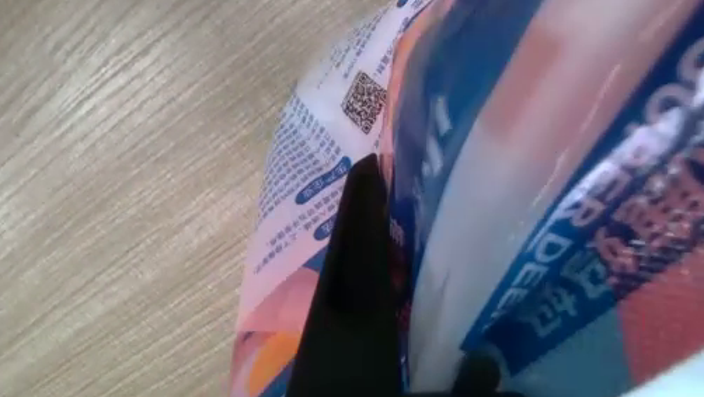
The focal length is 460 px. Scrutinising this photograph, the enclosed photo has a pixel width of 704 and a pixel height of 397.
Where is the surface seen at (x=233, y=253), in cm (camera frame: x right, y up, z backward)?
(-6.1, -2.8, -23.5)

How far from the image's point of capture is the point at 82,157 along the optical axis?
21.8 cm

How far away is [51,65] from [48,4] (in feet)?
0.083

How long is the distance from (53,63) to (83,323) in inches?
5.51

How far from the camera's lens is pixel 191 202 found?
0.225m

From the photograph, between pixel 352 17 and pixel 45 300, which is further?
pixel 45 300

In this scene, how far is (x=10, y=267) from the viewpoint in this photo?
241 millimetres

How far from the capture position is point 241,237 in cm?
23.2

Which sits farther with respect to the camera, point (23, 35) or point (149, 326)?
point (149, 326)

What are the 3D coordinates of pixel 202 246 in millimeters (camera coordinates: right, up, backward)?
(-76, -24, -234)

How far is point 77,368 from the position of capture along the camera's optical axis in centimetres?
26.4

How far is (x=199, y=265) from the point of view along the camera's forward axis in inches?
9.37

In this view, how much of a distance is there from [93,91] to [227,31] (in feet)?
0.227

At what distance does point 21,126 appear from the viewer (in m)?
0.214

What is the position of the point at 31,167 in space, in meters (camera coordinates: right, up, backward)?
(-0.155, 0.015, -0.221)

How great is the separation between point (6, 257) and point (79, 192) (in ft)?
0.196

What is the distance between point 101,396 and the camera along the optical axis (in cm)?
27.2

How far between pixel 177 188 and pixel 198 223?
20mm

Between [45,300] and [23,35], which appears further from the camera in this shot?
[45,300]

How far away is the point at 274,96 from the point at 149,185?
7.7cm

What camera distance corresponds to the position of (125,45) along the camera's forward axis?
20.0 cm
